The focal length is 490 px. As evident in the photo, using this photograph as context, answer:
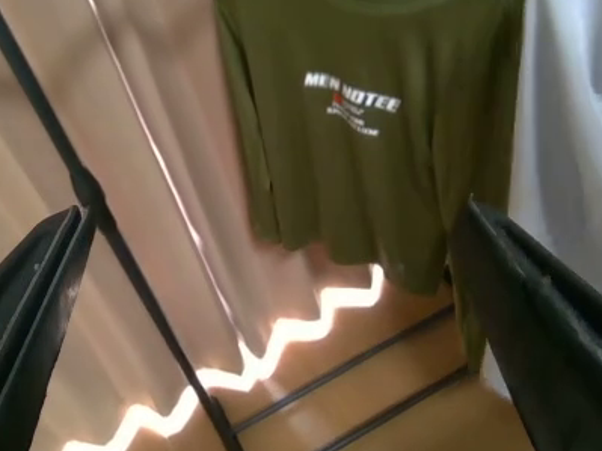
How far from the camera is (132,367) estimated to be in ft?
3.32

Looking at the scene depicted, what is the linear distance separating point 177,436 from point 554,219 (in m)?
0.97

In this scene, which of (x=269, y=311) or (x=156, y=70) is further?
(x=269, y=311)

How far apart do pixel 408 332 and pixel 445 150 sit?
0.75 meters

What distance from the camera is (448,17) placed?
537 millimetres

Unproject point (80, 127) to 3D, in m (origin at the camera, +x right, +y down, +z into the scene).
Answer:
(-0.340, -0.153, 0.723)

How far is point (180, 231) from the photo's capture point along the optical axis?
0.89m

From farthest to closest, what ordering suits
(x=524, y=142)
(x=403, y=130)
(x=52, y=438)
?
(x=52, y=438), (x=403, y=130), (x=524, y=142)

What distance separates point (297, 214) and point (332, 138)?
0.532ft

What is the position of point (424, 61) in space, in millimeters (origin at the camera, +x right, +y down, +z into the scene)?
(135, -183, 572)

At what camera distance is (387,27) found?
56.4 cm

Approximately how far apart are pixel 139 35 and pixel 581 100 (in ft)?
1.87

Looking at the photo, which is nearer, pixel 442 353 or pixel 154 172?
pixel 154 172

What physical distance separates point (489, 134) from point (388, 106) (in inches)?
4.69

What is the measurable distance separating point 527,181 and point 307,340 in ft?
3.01

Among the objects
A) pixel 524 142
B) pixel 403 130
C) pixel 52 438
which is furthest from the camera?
pixel 52 438

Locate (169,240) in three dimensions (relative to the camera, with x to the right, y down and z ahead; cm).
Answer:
(-24.8, 2.8, 89.9)

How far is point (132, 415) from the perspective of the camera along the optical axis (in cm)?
108.8

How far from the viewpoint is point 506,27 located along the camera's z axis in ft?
1.71

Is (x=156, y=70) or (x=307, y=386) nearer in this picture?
(x=156, y=70)

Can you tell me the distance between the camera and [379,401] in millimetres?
1160

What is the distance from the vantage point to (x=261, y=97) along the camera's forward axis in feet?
2.22

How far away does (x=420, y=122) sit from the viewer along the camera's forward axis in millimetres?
619
